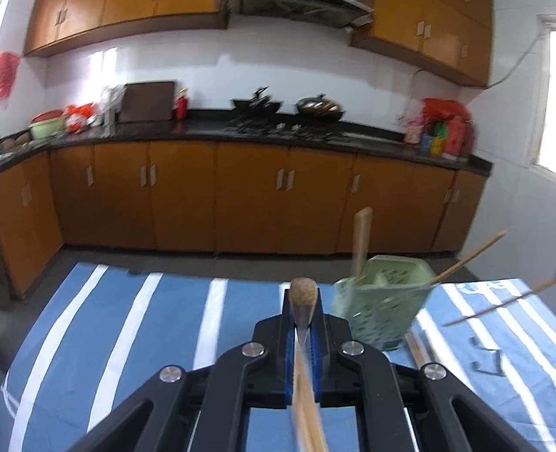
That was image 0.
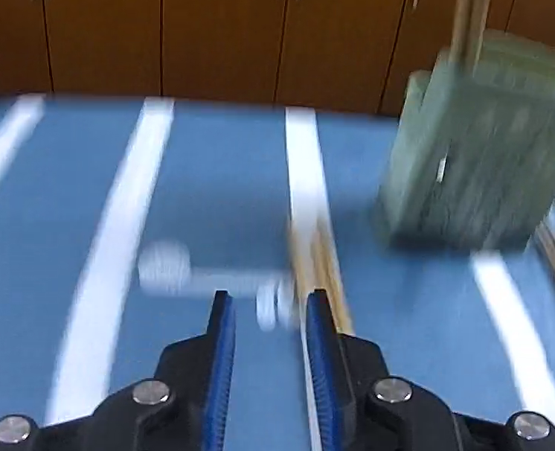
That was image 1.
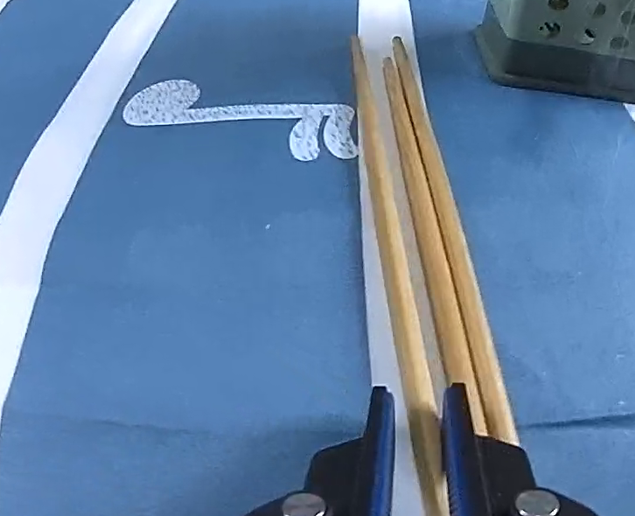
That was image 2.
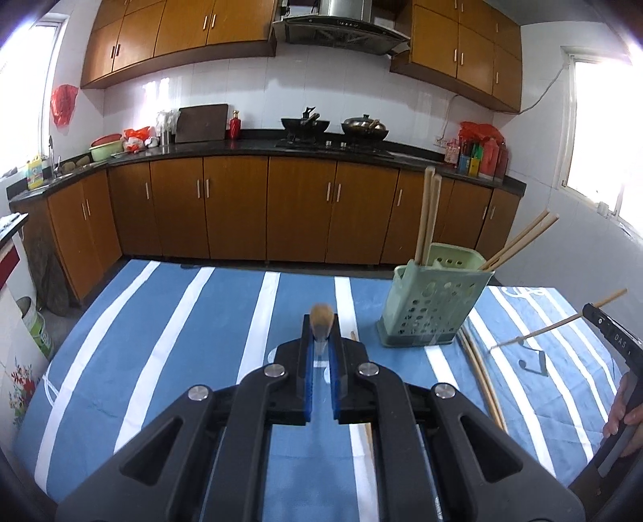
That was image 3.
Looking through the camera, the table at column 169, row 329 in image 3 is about 12.3 in away.
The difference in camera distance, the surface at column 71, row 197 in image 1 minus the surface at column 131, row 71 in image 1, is -42.0 in.
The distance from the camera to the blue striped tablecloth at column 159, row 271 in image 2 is 6.4 in.
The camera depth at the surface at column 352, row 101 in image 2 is 8.6 in.
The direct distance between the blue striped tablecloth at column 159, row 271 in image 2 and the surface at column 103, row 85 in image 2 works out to 4.7 in.
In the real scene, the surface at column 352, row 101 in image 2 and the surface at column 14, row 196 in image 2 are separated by 5.6 in, point to point.
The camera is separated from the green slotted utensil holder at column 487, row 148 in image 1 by 10.1 in.
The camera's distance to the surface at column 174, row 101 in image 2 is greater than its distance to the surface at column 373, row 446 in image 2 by 4.8 in.
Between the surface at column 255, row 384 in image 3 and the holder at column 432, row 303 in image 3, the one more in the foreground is the surface at column 255, row 384 in image 3.
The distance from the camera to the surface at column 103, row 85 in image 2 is 9.0 in.
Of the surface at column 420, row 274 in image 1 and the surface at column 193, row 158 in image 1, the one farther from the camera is the surface at column 193, row 158 in image 1.
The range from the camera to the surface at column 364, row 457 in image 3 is 7.8 in.
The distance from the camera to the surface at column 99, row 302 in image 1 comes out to 10.2 in.
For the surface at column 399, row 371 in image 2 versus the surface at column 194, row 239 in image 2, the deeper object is the surface at column 194, row 239 in image 2.
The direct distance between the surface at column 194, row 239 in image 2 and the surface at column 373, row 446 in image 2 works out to 3.9 in.
